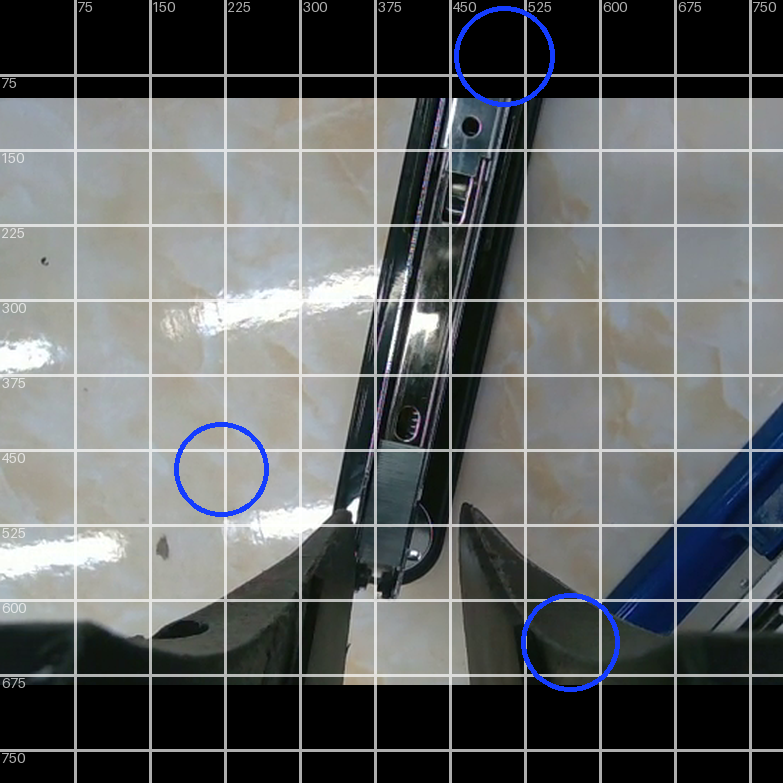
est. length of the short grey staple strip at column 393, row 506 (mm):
35
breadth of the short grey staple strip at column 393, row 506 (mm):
13
